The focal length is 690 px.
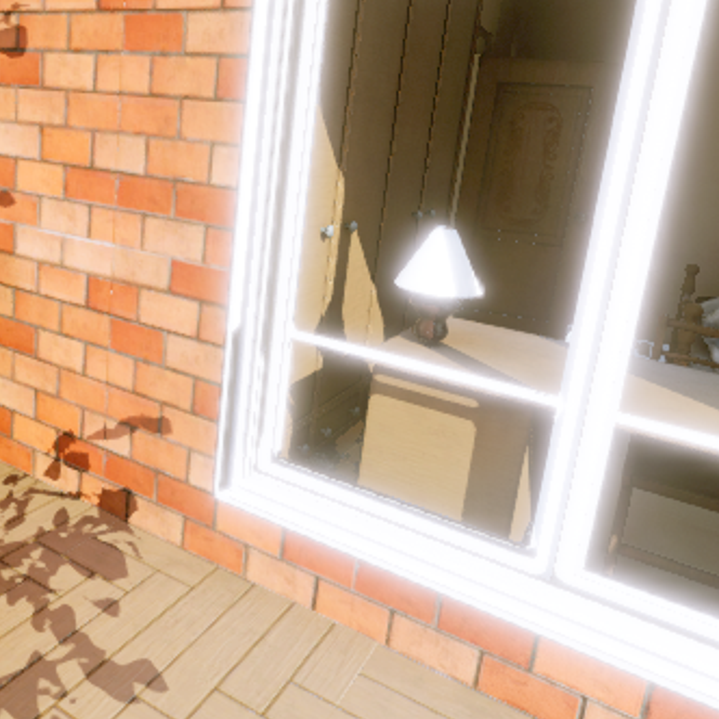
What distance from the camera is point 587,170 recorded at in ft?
17.3

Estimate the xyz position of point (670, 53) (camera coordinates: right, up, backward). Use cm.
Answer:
(65, 66, -154)

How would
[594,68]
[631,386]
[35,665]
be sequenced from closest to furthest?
[35,665], [631,386], [594,68]

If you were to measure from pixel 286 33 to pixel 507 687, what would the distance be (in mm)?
1850

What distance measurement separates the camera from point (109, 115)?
2108mm

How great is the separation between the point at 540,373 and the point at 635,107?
0.83 meters

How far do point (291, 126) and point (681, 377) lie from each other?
55.6 inches

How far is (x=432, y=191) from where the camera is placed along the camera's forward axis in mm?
3622

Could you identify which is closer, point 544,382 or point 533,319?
point 544,382

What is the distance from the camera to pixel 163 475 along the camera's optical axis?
2363mm

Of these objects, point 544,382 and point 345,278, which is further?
point 345,278

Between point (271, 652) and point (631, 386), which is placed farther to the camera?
point (631, 386)

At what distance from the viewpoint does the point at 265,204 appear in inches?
76.3

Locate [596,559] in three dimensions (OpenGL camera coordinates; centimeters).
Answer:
(83, -71, -281)

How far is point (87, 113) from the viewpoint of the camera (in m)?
2.14

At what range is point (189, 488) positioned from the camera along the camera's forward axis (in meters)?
2.33

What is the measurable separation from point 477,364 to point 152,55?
1.37 m

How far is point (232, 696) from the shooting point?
6.11 ft

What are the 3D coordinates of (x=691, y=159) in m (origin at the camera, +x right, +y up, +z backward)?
(2.54, 1.60, -5.76)

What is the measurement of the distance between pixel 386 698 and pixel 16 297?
184 centimetres

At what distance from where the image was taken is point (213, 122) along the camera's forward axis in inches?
77.3

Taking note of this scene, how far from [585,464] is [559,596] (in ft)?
1.16

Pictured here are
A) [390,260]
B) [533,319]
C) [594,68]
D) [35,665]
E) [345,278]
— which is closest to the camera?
[35,665]
